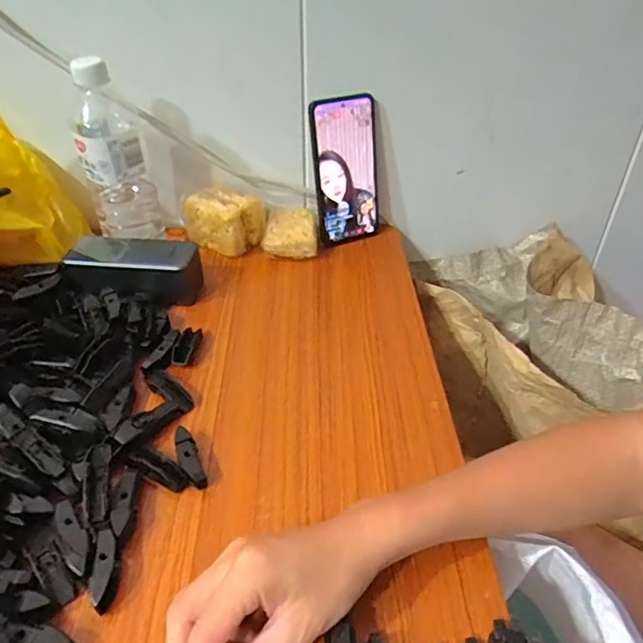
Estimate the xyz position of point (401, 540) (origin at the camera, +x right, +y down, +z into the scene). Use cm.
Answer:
(4.5, 12.3, 29.1)

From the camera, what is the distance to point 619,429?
33.4 cm

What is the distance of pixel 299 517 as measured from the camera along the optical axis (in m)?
0.36

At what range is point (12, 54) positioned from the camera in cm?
53.4

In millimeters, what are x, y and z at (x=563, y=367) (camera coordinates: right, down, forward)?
(274, 52, 586)

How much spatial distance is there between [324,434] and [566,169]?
428 millimetres

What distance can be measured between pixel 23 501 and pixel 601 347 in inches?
21.43

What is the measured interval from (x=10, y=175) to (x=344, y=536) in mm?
550

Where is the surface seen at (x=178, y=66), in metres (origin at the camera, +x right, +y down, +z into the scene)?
(-0.165, -0.294, 0.599)

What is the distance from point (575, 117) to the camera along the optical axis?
493mm

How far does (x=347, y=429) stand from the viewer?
1.368 feet

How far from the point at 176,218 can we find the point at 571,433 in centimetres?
52.1

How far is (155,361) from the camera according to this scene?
1.509ft

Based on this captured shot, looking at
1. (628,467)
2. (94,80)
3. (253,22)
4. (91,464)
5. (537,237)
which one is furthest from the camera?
(537,237)

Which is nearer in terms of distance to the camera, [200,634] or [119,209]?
[200,634]

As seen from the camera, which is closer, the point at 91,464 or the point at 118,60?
the point at 91,464

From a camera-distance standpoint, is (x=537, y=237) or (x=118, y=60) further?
(x=537, y=237)

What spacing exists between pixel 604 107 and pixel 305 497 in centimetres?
43.4

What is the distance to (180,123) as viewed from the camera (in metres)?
0.60

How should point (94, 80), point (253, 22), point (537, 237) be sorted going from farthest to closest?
1. point (537, 237)
2. point (253, 22)
3. point (94, 80)

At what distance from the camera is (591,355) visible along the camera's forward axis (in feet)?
1.84

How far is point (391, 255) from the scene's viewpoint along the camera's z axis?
64.3 cm

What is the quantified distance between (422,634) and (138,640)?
0.16 meters
